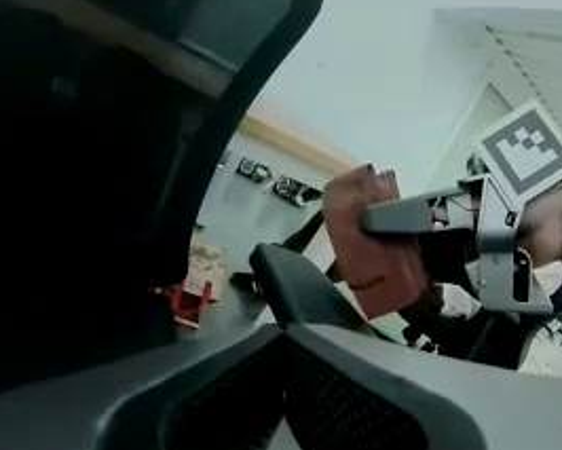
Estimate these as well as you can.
| the spot at pixel (303, 64) z-depth (centimeters) | 260 |
| viewer distance to the spot at pixel (220, 72) (centimeters) | 38 |
| the spot at pixel (525, 184) or the spot at pixel (442, 43) in front | spot at pixel (525, 184) |
| estimated 3D distance, the spot at pixel (421, 115) to the spot at pixel (220, 72) (centimeters) | 331 |
| dist the spot at pixel (303, 64) to the spot at pixel (442, 43) (centimeters) | 155 |
| the spot at pixel (535, 43) depth (from camera) (centimeters) | 235 |
